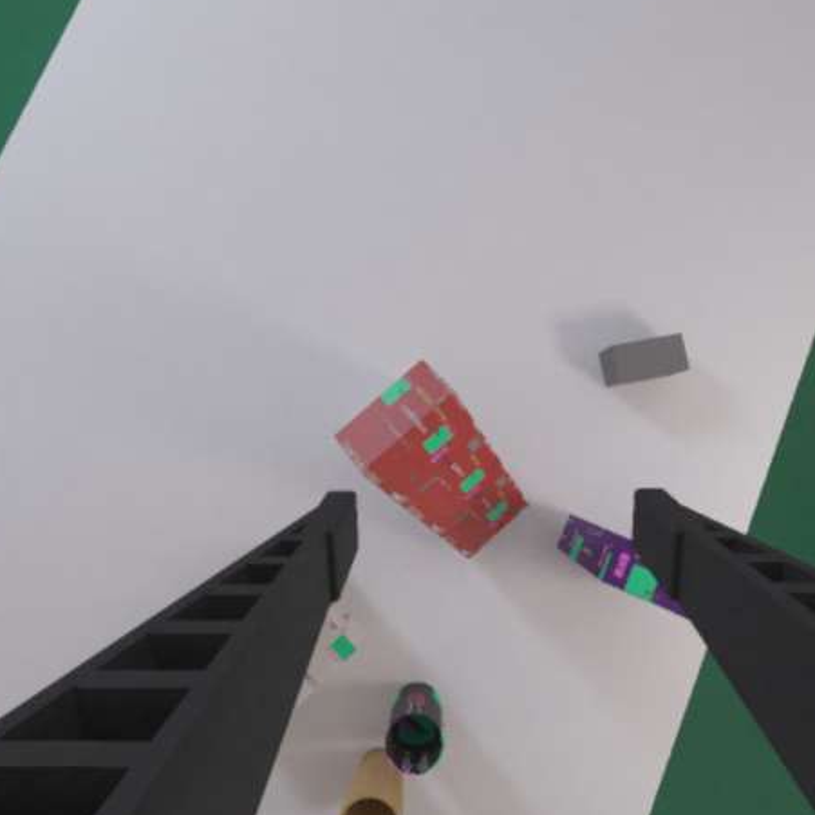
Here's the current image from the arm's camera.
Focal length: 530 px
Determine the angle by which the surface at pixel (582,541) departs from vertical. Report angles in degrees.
approximately 0 deg

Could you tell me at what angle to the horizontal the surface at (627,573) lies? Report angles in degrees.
approximately 0 deg

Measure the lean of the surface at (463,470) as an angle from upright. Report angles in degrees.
approximately 32 deg

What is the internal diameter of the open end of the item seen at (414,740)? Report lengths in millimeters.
approximately 43mm

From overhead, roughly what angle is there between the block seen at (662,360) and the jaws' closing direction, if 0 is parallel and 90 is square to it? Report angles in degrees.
approximately 10 deg

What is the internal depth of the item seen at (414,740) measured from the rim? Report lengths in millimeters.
approximately 57mm

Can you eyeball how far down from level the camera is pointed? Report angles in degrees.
approximately 84 deg

